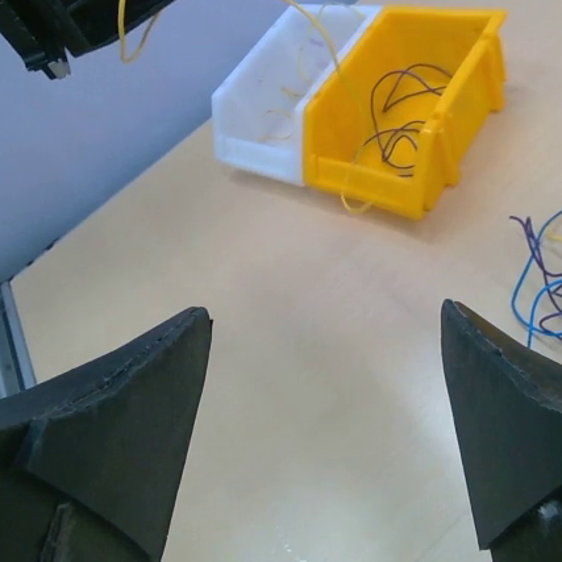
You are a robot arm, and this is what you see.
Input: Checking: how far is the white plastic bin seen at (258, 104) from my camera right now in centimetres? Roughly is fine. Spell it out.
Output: fifty-two centimetres
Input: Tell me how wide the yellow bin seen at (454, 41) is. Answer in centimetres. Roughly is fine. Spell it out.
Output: fifteen centimetres
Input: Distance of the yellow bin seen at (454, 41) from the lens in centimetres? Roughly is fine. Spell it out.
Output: forty-five centimetres
